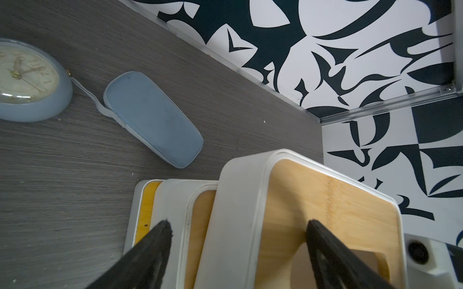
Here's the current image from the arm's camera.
From this photo, how wide is the blue-grey soft pouch? Give it in meters. Round it. Number only.
Answer: 0.08
Estimate depth: the blue-grey soft pouch. Give it in meters. Round it. Number only.
Answer: 0.27
